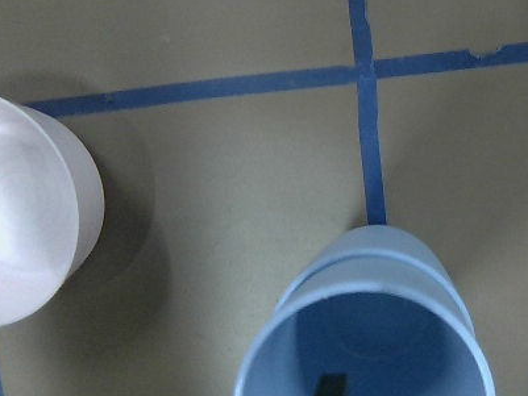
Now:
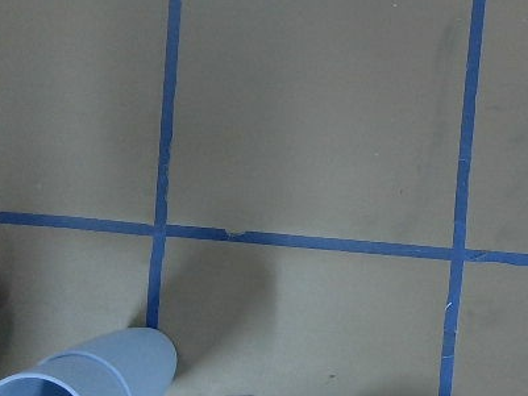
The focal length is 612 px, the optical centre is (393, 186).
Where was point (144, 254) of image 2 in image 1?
[347, 115]
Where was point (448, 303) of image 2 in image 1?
out of view
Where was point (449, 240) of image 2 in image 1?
out of view
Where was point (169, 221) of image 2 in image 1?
[377, 55]
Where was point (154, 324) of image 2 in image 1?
[383, 220]
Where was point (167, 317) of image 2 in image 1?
[403, 206]
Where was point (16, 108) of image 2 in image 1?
out of view
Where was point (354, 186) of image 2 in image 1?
out of view
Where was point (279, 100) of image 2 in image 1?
out of view
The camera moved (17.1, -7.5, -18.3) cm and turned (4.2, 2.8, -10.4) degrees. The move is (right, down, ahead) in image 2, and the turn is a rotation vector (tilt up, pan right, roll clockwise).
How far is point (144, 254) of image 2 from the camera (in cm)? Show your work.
Same point in image 1: (347, 115)
Lens distortion: small
Corrected for the turn = (347, 115) rotated by (-4.2, -2.8, 10.4) degrees = (327, 150)
Parallax in x = 327 − 144 = 183 px
Pixels from centre = 327 − 393 = -66 px
Depth = (focal length × move right − pixels from centre × move ahead) / parallax = (612 × 17.1 − (-66) × (-18.3)) / 183 = (10465.2 − 1207.8) / 183 = 9257.4 / 183 = 50.6 cm
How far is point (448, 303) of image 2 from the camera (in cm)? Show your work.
Same point in image 1: out of view, so can't triangulate
Estimated depth ≈ 49.7 cm
